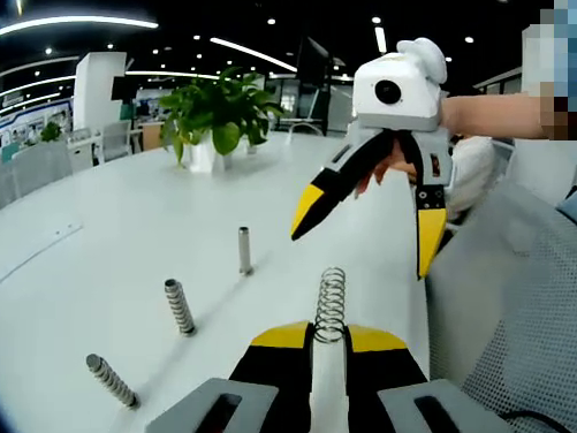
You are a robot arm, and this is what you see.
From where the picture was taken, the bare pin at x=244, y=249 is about 10.4 inches away.
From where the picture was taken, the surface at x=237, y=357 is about 6.9 inches away.
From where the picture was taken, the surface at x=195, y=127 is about 22.6 inches away.
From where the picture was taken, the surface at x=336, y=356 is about 7.0 inches away.
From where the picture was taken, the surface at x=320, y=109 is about 70.2 inches away.
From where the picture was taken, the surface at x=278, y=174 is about 27.2 inches away.
